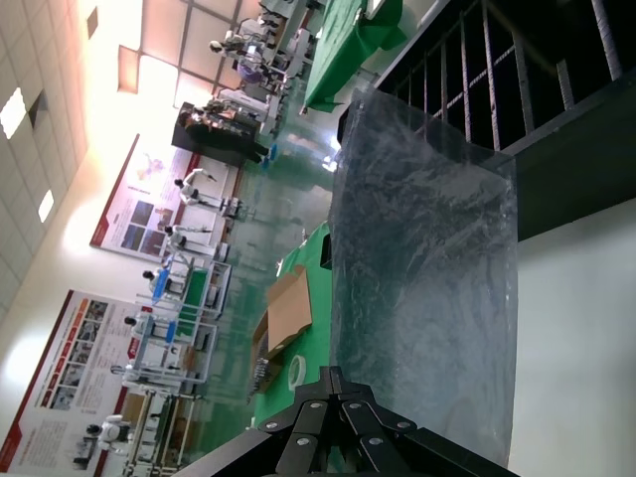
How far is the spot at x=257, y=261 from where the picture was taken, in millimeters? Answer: about 5449 millimeters
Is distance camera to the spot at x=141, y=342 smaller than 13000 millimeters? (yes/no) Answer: yes
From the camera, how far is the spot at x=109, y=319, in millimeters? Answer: about 7128 millimeters
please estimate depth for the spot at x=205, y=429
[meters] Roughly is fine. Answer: about 5.31 meters
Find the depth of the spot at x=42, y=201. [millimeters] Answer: about 6623 millimeters
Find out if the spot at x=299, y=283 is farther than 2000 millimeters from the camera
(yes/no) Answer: no
